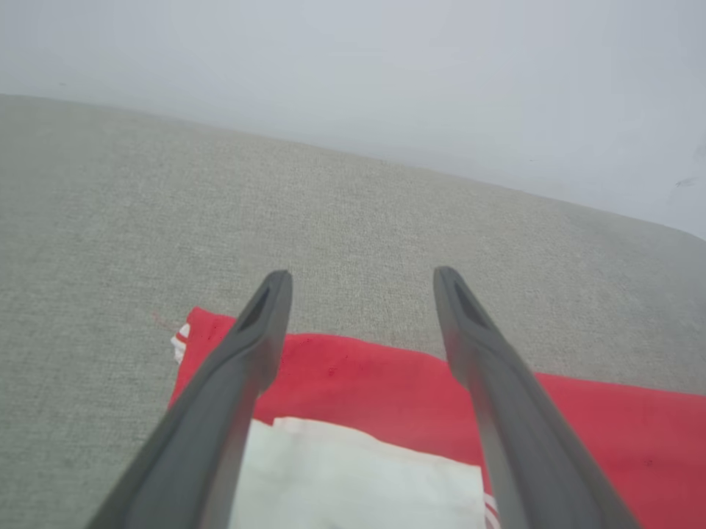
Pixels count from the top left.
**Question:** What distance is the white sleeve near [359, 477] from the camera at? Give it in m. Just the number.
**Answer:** 0.18

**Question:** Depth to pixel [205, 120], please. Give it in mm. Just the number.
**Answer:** 551

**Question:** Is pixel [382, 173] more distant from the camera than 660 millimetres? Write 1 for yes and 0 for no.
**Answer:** 0

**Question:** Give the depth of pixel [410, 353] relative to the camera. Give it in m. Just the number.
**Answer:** 0.24

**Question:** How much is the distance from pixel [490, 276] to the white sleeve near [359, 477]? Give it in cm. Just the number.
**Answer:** 20

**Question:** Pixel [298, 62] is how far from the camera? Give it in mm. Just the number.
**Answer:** 499

